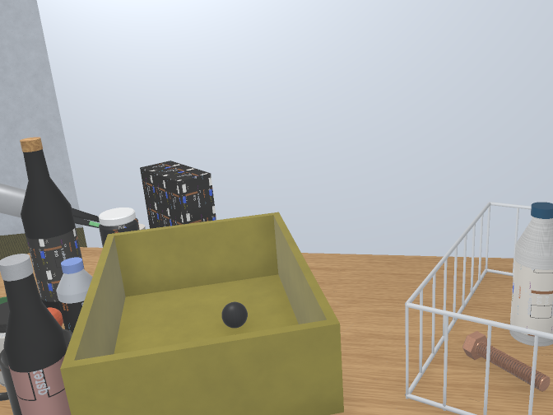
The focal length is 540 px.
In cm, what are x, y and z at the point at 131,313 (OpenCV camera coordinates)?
(-24.2, 17.6, 91.1)

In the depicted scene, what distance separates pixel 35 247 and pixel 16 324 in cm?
32.0

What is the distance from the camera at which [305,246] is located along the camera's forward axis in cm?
129.9

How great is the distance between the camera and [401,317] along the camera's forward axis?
2.744 feet

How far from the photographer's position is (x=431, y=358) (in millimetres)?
722

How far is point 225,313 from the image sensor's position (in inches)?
32.45

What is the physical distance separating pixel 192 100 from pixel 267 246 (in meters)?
0.45

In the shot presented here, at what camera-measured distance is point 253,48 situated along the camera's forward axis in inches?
46.23

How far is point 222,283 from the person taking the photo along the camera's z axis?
989 millimetres

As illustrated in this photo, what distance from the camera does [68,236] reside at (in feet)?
2.88

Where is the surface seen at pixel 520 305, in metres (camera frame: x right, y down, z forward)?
(0.331, 0.132, 0.735)

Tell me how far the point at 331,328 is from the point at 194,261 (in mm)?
421

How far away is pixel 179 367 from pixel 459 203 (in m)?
0.79

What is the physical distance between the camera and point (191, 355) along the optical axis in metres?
0.59

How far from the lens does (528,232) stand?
71.2cm

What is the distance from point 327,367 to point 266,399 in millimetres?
79

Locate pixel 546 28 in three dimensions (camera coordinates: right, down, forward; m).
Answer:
(0.512, -0.340, 1.028)
